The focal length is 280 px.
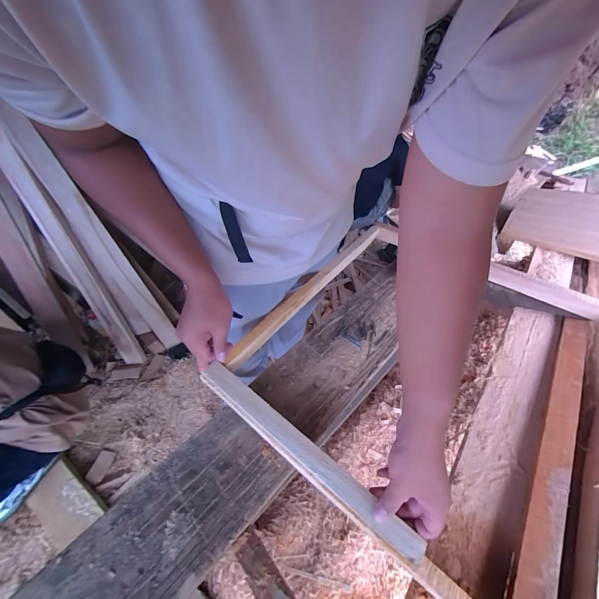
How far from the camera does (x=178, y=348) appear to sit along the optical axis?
122.3 cm

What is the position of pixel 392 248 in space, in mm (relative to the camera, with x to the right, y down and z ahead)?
(577, -317, 1715)

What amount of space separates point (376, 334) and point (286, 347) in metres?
0.585

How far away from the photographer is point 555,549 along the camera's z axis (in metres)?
0.350

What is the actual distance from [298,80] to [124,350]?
125.1cm

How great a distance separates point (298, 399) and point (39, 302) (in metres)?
1.084

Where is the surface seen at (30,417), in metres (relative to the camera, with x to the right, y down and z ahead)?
(-0.690, 0.302, 0.706)

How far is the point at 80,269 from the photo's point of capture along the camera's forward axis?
1050mm

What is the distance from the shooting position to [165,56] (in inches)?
7.23

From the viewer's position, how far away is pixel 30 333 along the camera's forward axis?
118.0cm

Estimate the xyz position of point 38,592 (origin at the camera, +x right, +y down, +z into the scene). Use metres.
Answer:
(-0.316, 0.354, 0.333)

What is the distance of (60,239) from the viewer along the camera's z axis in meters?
0.999

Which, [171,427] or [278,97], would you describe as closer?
[278,97]

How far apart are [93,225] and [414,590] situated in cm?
129.8

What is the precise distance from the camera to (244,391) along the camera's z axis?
463 millimetres

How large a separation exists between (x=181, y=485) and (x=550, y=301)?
32.07 inches

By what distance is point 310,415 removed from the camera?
0.480 meters

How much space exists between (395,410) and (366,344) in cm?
47.3

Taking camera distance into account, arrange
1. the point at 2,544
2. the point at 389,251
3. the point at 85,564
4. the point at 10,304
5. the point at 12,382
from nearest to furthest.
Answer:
1. the point at 85,564
2. the point at 12,382
3. the point at 2,544
4. the point at 10,304
5. the point at 389,251

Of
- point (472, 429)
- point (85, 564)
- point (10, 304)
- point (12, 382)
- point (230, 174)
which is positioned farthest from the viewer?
point (10, 304)

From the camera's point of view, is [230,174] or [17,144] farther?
[17,144]

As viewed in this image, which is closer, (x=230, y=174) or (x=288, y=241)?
(x=230, y=174)

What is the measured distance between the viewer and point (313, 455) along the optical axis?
405 mm
